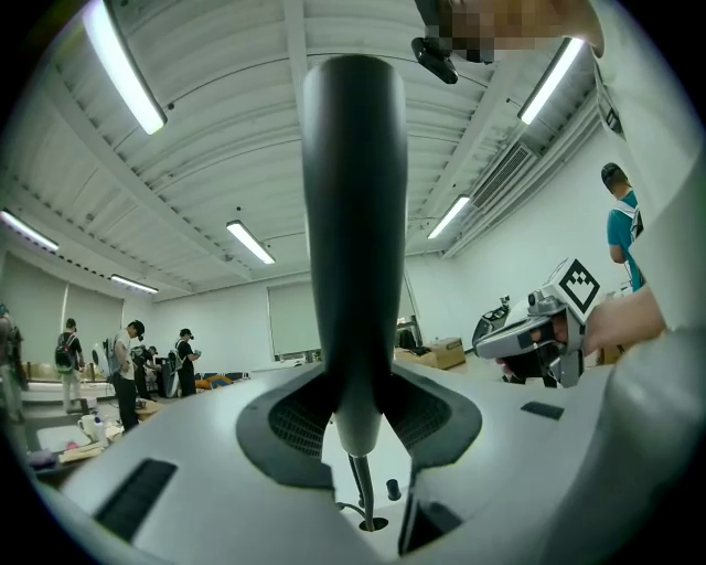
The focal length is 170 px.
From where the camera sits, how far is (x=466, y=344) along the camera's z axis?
137.33 inches

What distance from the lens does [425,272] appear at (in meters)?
4.021

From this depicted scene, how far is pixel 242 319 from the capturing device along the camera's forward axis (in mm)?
3341

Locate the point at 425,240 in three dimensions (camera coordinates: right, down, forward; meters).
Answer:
(1.661, -1.003, 3.704)

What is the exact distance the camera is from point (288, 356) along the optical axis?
332.4cm

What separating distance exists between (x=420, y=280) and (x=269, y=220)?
11.343ft

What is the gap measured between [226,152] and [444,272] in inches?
184.27

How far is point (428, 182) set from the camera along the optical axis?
6.610 feet

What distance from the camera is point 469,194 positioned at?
2180mm

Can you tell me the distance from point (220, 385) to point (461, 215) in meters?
4.837

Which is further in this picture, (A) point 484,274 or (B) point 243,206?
(A) point 484,274

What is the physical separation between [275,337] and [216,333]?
4.802ft

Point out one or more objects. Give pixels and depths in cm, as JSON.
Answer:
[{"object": "handle", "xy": [351, 221], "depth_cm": 4.0}]

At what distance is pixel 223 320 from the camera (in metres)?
3.259

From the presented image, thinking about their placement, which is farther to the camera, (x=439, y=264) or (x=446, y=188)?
(x=439, y=264)

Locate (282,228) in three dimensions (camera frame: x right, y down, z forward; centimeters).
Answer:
(-109.2, -81.6, 236.5)

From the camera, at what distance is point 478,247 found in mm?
3287
